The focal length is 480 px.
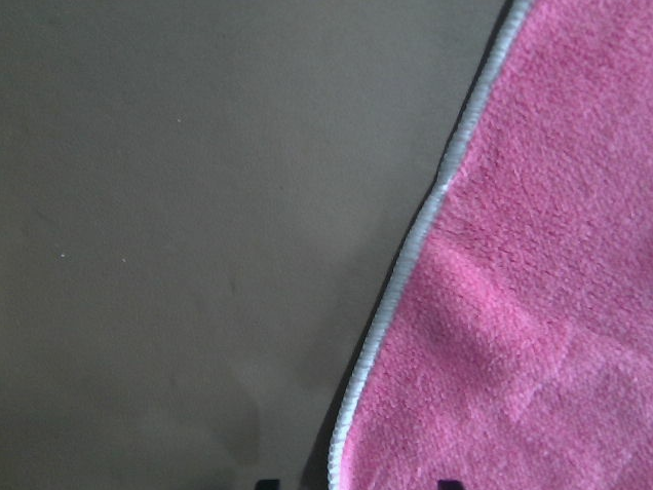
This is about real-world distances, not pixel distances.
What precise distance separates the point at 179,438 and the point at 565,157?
0.572 ft

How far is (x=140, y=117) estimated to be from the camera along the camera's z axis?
16.7 centimetres

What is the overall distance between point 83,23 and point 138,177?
0.182 ft

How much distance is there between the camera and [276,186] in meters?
0.17

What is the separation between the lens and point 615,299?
179 mm

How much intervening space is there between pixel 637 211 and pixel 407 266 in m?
0.09

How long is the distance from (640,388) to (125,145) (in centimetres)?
21.0

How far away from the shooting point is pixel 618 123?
178 mm

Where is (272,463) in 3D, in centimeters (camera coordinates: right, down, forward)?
(-2.0, 8.0, 17.5)

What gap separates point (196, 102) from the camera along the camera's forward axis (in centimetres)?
16.8

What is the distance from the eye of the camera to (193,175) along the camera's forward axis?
0.17 metres

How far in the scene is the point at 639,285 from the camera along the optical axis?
180 mm

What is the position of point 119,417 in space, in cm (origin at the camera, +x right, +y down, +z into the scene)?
(-7.4, 6.2, 17.0)

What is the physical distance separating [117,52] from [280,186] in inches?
2.85

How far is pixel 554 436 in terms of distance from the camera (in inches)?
7.10

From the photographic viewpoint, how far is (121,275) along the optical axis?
0.17 m

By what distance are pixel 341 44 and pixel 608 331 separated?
14.5 centimetres

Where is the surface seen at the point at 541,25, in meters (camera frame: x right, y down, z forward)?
(0.079, -0.081, 0.175)
